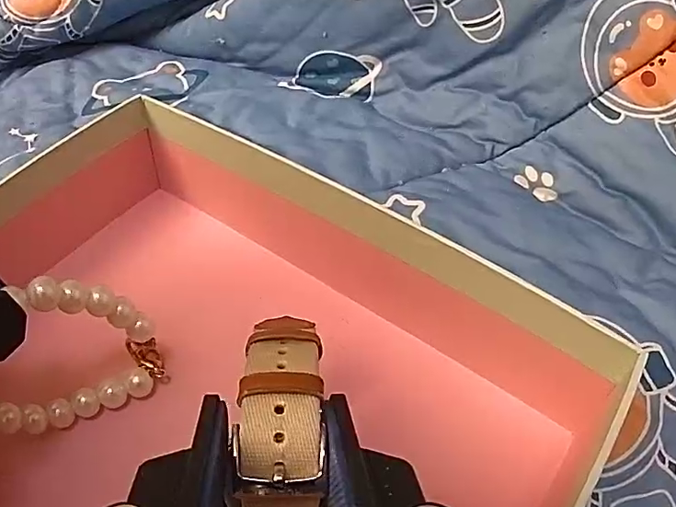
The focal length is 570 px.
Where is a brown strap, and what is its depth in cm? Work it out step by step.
Location: (264, 383)
Opposite edges: (238, 389), (323, 382)
Span in pixels = sqrt((323 - 238)**2 + (389 - 382)**2) = 85 px
Actual span ~ 1.8 cm
Depth = focal length * actual span / span in pixels = 570 * 1.8 / 85 = 12.1 cm
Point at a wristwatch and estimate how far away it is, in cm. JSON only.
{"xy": [274, 490], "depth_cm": 10.8}
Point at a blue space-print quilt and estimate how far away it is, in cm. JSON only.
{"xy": [658, 38], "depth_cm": 19.5}
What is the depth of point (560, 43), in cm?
22.3
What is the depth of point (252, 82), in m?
0.297
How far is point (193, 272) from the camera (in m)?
0.215
